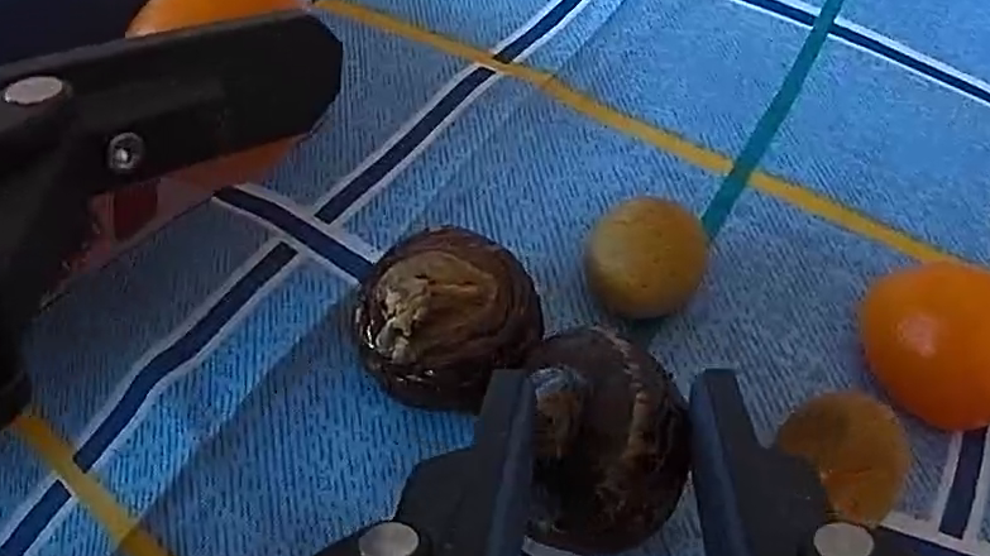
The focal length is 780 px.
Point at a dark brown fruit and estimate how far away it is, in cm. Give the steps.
Pixel: (452, 307)
Opposite edges: (378, 380), (511, 256)
Size in the image = √((511 − 378)² + (380 − 256)²) = 182 px
Real size ≈ 3.5 cm
Depth = focal length × real size / size in the image = 780 × 3.5 / 182 = 15.0 cm
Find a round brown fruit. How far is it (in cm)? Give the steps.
Pixel: (647, 250)
Opposite edges: (584, 257), (707, 257)
Size in the image = 707 − 584 = 123 px
Real size ≈ 2.6 cm
Depth = focal length × real size / size in the image = 780 × 2.6 / 123 = 16.5 cm
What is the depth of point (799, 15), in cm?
25.1
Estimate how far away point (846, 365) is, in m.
0.16
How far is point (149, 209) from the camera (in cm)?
16.8
